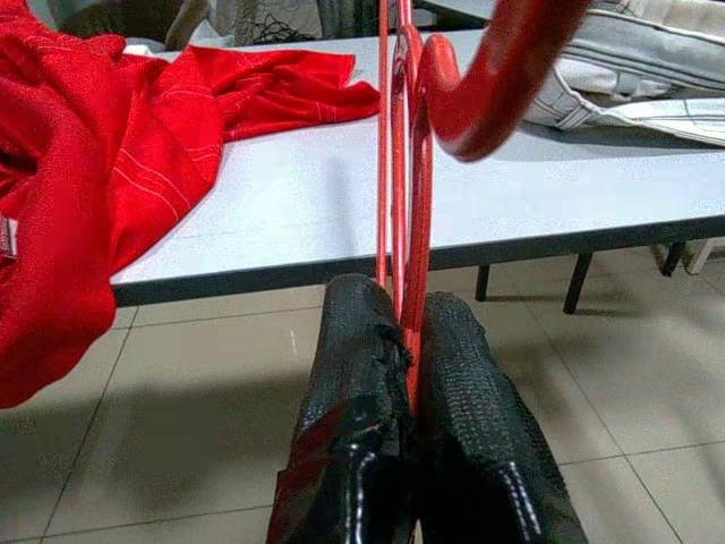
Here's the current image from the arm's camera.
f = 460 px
What distance is the spot at (230, 524) from the camera at? [millimeters] Looks like 829 mm.
distance from camera to the spot at (97, 247)? [millimeters] Roughly 241 mm from the viewpoint.
Is the spot at (551, 376) more than 2000 mm from where the picture was taken? No
From the spot at (663, 184), how far is the spot at (76, 57)? [millimeters] roughly 442 mm
Quick one: the spot at (663, 184) or the spot at (318, 145), which is farther out from the camera? Farther: the spot at (318, 145)
